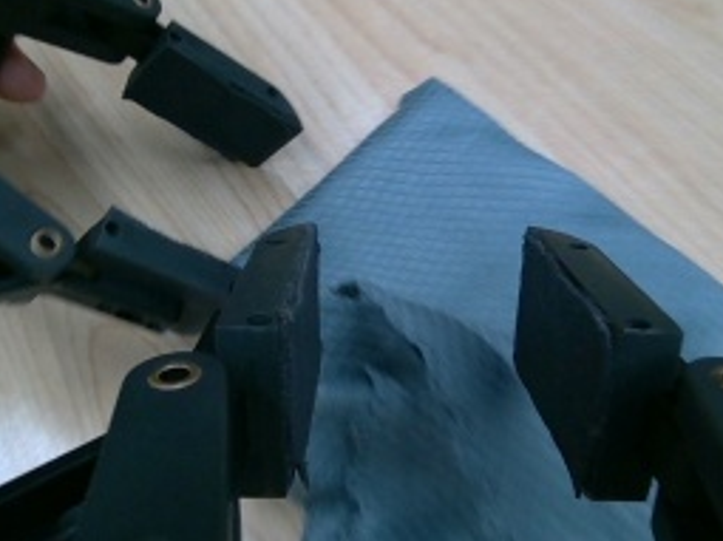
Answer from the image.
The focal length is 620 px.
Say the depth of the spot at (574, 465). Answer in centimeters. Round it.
8 centimeters.

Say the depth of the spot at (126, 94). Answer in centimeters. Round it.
15 centimeters.

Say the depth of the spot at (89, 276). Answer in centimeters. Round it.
12 centimeters.

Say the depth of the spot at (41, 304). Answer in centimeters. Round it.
15 centimeters.

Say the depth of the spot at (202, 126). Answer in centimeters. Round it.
16 centimeters.

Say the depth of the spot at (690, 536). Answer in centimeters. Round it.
7 centimeters.

